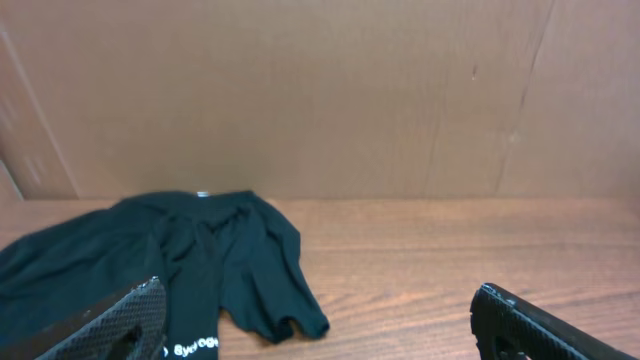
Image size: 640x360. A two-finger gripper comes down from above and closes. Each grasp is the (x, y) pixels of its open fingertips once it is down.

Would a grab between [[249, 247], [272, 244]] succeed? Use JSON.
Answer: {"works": true}

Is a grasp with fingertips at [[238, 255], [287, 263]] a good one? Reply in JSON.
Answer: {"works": false, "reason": "slips"}

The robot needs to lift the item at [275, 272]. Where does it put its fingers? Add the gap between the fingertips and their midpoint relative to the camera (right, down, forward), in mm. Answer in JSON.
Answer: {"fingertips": [[249, 254], [277, 248]], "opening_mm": 40, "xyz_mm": [-80, 97, 450]}

